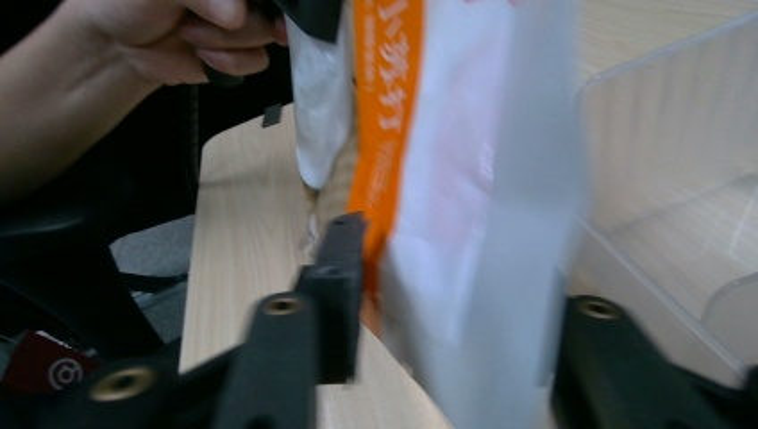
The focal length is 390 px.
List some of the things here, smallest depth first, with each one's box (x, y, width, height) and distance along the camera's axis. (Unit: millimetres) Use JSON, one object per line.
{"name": "clear plastic container", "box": [572, 14, 186, 370], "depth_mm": 189}
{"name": "dark red box", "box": [2, 332, 96, 61], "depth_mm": 906}

